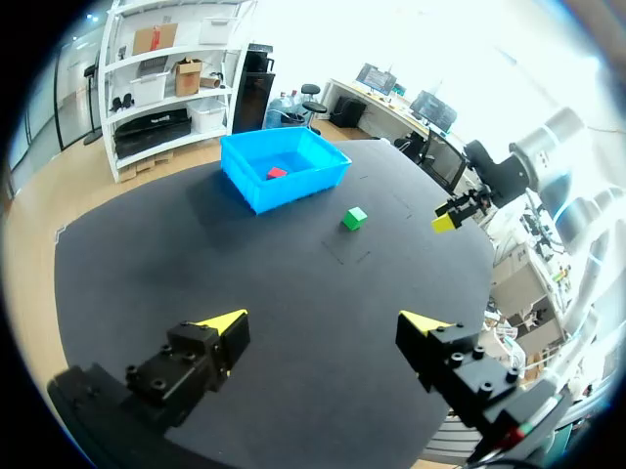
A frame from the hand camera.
[request] Which one is closer to the lens, the spot at pixel (x=463, y=128) or the spot at pixel (x=441, y=343), in this image?
[reply] The spot at pixel (x=441, y=343).
[request] In this photo, does the spot at pixel (x=370, y=257) lie less than 0.8 metres from the point the shot was taken from? (Y/N)
[reply] Y.
[request] Please report the distance between the lens and the spot at pixel (x=408, y=175).
[reply] 0.677 metres.
[request] Tell me the distance from the viewpoint to the spot at pixel (x=326, y=102).
[reply] 2.428 metres.
[request] delta depth the spot at pixel (x=251, y=111) vs the spot at pixel (x=311, y=152)?
[reply] 1.202 metres.
[request] The spot at pixel (x=408, y=175) to the spot at pixel (x=326, y=102), how far?
[reply] 2.449 metres.
[request] Estimate, in the real 3D scene, the distance from the spot at pixel (x=251, y=111) to the spot at pixel (x=441, y=343).
[reply] 2.206 metres.
